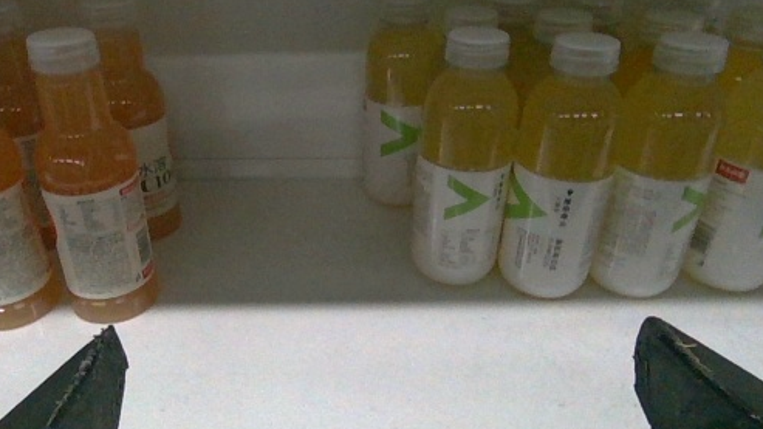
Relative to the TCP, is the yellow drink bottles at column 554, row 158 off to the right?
yes
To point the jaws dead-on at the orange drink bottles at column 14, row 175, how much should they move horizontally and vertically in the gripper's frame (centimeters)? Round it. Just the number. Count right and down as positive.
-20, 11
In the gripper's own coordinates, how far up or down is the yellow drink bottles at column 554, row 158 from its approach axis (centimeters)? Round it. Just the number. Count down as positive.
10
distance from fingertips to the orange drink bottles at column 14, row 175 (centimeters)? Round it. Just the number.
36
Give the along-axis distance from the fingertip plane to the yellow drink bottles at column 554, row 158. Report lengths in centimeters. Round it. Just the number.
29
